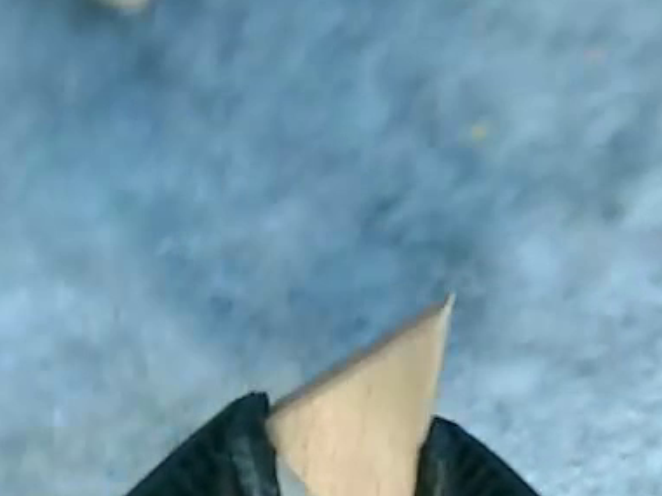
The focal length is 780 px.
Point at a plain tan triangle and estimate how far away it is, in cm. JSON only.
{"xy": [351, 430], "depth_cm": 11.5}
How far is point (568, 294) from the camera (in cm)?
12.1
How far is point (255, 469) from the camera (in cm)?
11.0
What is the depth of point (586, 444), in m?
0.132
